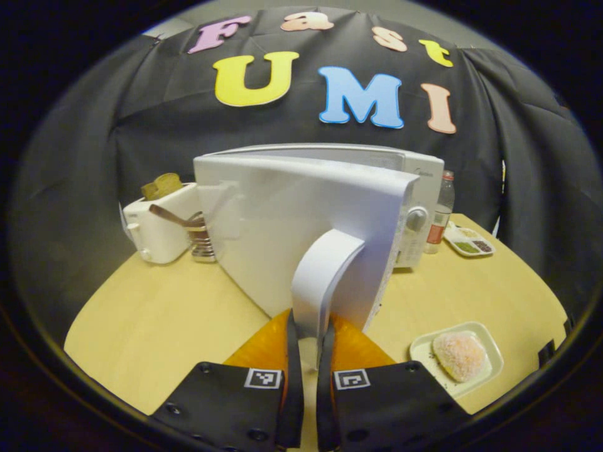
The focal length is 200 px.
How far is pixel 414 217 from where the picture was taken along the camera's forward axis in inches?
12.48

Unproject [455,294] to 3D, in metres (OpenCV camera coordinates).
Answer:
(0.314, 0.158, 0.300)

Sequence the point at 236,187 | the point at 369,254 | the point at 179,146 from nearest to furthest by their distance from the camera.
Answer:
the point at 369,254 < the point at 236,187 < the point at 179,146

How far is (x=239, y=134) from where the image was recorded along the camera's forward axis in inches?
26.94

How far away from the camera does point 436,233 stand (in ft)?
1.343

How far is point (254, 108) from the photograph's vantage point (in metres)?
0.640

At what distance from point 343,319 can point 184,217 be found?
51.4 centimetres

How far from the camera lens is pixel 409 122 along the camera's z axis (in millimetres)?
678

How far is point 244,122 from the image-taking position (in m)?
0.665

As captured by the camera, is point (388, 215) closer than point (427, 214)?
Yes

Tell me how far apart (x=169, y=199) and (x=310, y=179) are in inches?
17.81

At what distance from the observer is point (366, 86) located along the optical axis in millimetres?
632

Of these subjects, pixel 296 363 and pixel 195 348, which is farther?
pixel 195 348

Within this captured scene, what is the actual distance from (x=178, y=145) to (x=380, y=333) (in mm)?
925

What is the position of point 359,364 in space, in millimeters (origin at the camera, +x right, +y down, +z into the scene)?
(27, 76, 72)

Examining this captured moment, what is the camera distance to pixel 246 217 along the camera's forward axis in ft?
0.637

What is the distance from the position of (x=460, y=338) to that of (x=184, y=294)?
0.502m

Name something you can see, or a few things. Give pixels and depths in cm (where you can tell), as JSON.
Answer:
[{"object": "microwave oven", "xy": [348, 208], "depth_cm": 10.2}, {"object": "table", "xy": [158, 319], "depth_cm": 25.4}, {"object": "small tray", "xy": [488, 345]}, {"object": "food", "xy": [459, 355]}, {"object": "toaster", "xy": [158, 226], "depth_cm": 38.3}]
